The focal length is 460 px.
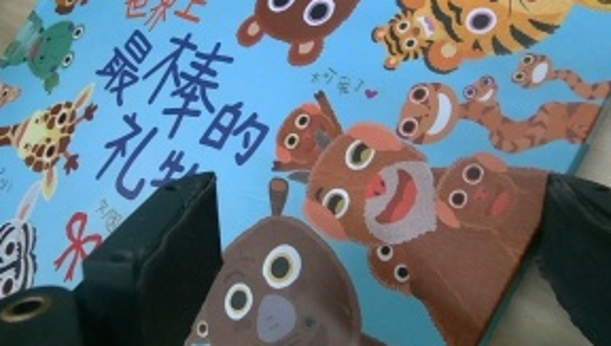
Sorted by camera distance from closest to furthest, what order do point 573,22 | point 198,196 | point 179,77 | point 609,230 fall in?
point 609,230
point 198,196
point 573,22
point 179,77

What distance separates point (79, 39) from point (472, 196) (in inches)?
7.60

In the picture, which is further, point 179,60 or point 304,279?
point 179,60

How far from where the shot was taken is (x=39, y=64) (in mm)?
230

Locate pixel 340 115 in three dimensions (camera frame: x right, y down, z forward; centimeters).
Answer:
(1.1, -1.7, 13.6)

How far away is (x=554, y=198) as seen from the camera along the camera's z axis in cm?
8.0

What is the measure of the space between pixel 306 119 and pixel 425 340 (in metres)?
0.071

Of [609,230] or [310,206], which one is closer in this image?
[609,230]

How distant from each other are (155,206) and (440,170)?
0.227 feet

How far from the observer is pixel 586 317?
0.237ft

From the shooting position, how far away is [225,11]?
175mm

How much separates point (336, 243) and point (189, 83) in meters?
0.087

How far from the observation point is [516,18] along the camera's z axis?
0.386 feet

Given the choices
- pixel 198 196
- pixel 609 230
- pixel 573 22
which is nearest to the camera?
pixel 609 230

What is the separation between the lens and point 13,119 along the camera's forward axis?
226mm

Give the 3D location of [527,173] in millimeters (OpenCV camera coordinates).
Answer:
(52, 0, 105)

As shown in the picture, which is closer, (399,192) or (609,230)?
(609,230)

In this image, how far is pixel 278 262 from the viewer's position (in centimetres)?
13.1

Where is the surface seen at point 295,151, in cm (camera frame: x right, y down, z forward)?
(-0.3, -0.6, 14.0)

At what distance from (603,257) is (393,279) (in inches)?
2.11

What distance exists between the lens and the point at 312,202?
0.132 metres

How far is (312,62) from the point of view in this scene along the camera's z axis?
14.7 centimetres

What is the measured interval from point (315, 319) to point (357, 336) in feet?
0.041
